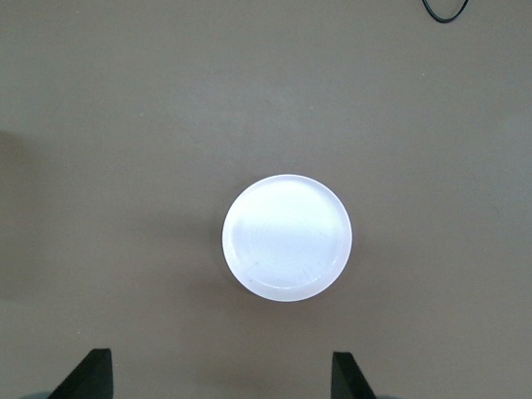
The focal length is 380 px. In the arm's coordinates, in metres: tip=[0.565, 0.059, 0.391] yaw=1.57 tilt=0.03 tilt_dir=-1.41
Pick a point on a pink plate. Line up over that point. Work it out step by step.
Pink plate: at (286, 238)
Where the gripper would land: (248, 233)
Offset right in the picture ≈ 0.056 m
Offset up in the picture ≈ -0.008 m
Picture right, in the arm's axes = (cos(yaw), sin(yaw)) = (cos(1.57), sin(1.57)) = (0.001, 1.000)
Picture up, in the arm's axes = (-sin(yaw), cos(yaw)) = (-1.000, 0.001)
Move = offset right * picture right + offset up * picture up = 0.056 * (0.001, 1.000) + (-0.008) * (-1.000, 0.001) = (0.008, 0.056) m
Target = tip + move = (0.565, 0.059) + (0.008, 0.056) = (0.573, 0.115) m
Length of the move = sqrt(0.008^2 + 0.056^2) = 0.057 m
Lined up before the move (within 0.02 m)? 0.057 >= 0.02, so no
